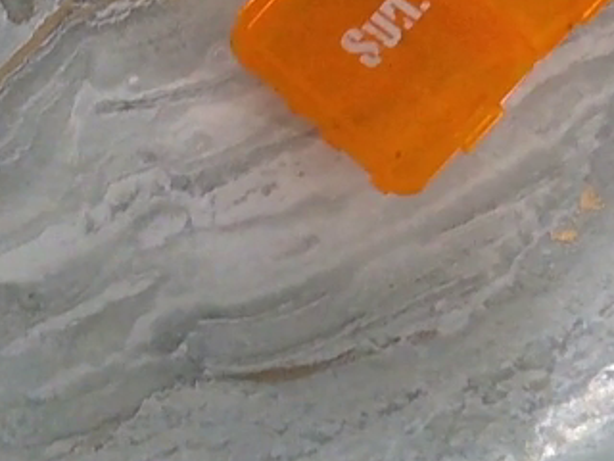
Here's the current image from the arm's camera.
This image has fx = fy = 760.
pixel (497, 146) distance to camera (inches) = 6
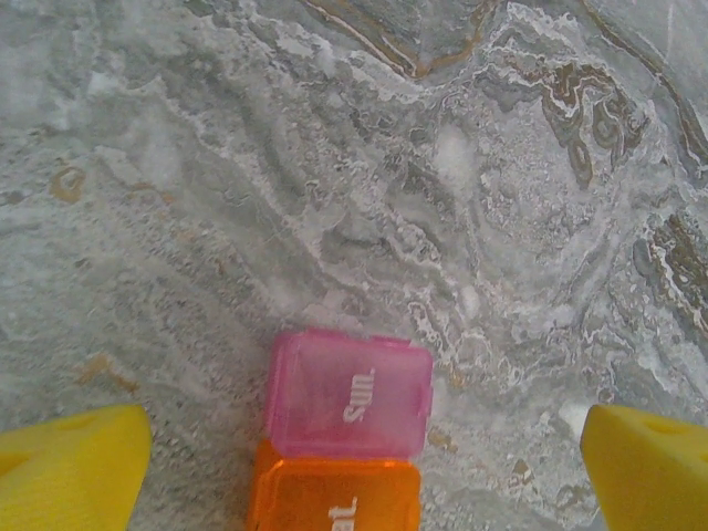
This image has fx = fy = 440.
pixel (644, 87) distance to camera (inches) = 7
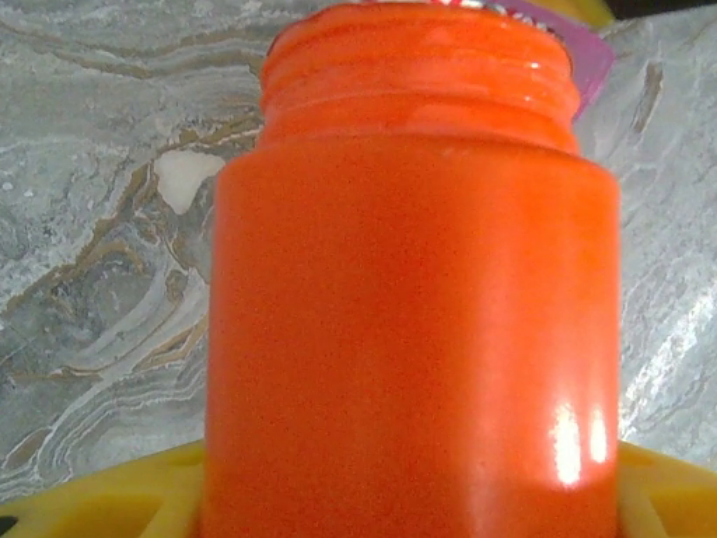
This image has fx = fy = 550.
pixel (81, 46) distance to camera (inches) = 7
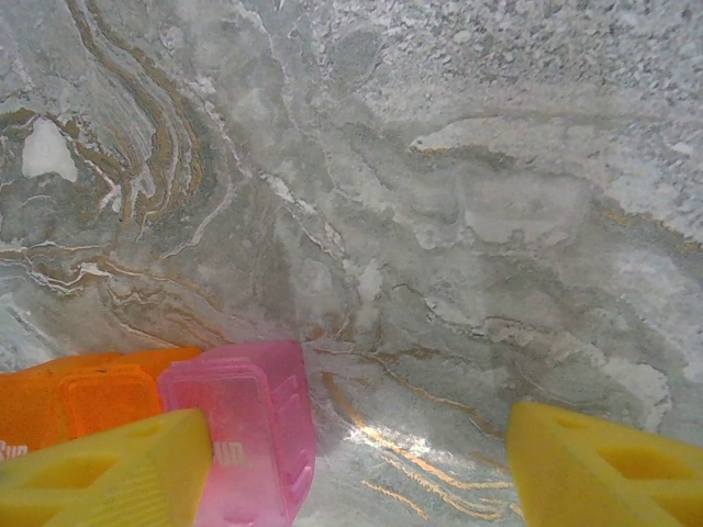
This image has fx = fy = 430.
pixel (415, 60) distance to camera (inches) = 4
